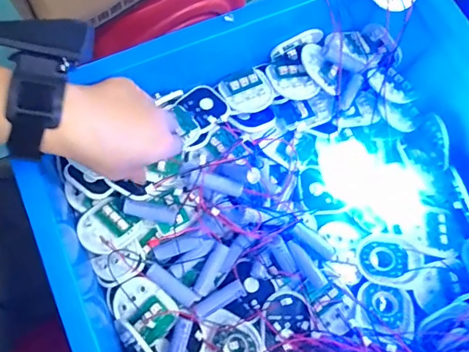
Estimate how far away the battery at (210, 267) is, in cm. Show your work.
Endpoints: (223, 244), (199, 296)
True span ≈ 5.3 cm
Apparent span = √((223 − 199)² + (296 − 244)²) = 57 px
Focal length ≈ 450 px
Distance = focal length × true span / apparent span = 450 × 5.3 / 57 = 41.8 cm
